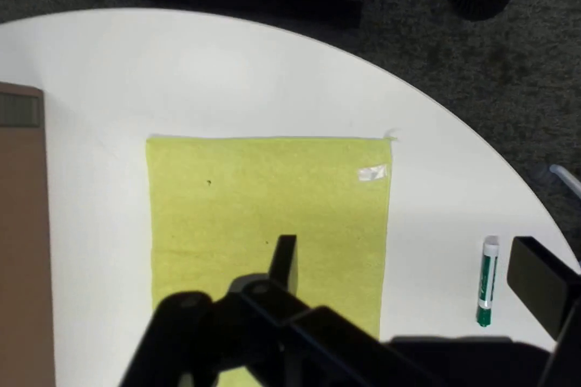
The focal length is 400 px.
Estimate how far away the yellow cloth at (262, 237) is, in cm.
54.1
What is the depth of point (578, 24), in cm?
124.7
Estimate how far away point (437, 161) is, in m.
0.520
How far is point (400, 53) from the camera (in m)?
1.280
